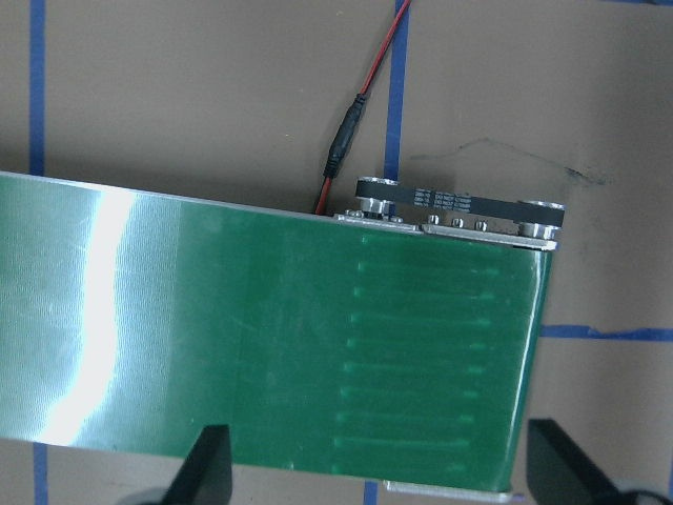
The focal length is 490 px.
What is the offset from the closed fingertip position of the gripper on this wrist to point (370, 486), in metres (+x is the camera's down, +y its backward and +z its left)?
(0.120, -0.209, -0.010)

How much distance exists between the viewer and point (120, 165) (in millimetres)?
332

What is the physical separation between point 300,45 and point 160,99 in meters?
0.10

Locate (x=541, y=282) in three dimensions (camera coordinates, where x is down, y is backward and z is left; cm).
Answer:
(1.9, -28.4, -11.6)

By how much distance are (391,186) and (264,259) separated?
89 mm

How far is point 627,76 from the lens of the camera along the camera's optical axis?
34.3cm

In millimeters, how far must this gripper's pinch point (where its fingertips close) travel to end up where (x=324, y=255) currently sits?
133

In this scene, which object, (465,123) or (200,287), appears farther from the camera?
(465,123)

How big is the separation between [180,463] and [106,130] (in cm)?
24.5

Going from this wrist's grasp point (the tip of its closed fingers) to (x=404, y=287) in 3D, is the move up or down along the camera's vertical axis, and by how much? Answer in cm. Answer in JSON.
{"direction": "up", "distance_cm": 3.8}

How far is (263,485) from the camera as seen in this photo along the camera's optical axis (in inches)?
14.41

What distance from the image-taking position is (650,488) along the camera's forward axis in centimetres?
37.9

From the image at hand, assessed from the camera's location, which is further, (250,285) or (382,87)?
(382,87)

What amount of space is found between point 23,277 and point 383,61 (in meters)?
0.26

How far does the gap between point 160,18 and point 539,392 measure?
0.38 m

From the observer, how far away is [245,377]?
286 millimetres

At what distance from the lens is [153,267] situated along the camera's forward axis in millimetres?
276

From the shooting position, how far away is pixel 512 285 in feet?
0.93

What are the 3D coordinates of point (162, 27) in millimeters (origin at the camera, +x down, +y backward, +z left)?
(-148, -325, 121)

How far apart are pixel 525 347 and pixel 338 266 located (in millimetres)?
122

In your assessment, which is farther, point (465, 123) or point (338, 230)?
point (465, 123)

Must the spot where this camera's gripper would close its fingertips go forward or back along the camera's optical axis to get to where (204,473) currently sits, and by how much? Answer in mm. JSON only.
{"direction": "back", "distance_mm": 42}

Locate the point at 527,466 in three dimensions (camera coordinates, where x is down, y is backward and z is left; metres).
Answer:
(0.065, -0.146, -0.056)

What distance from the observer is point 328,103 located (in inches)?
13.18

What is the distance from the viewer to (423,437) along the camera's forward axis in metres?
0.29
